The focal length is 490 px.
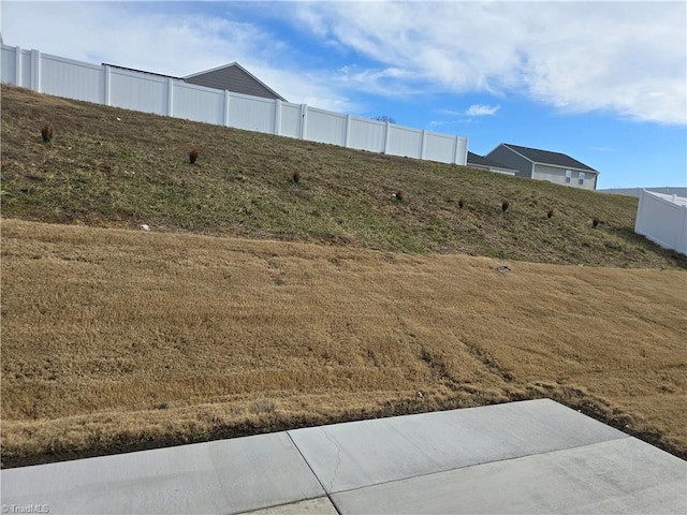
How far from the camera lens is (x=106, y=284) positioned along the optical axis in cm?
535

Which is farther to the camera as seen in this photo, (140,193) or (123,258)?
(140,193)

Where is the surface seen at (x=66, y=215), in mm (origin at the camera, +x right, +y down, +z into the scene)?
(-4025, -615, 7090)

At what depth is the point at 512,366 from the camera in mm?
5832

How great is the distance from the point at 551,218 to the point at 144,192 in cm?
1237

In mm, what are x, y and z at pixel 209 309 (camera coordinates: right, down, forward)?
(-1486, 579, 5434)

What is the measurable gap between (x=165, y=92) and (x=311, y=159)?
711 cm

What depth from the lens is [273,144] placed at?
16516 millimetres

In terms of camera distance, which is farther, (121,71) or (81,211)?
(121,71)

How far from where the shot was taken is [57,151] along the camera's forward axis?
9.32 metres

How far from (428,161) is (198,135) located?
41.2ft

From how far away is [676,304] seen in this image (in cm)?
972

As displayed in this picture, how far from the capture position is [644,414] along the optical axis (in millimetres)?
4898

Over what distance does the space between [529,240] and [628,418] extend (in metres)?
8.49

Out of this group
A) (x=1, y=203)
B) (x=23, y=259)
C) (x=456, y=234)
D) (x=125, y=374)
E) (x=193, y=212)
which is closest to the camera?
(x=125, y=374)

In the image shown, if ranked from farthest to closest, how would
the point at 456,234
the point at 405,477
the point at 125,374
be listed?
the point at 456,234 → the point at 125,374 → the point at 405,477

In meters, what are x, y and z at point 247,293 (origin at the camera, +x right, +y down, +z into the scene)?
(-1.18, 0.44, 6.02)

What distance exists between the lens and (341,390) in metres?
4.75

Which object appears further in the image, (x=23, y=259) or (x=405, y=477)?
(x=23, y=259)

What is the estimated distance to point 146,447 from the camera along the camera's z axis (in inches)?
137

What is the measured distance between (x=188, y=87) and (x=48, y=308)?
15.9 metres

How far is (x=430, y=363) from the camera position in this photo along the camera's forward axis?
5.58m

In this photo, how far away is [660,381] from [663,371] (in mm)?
421
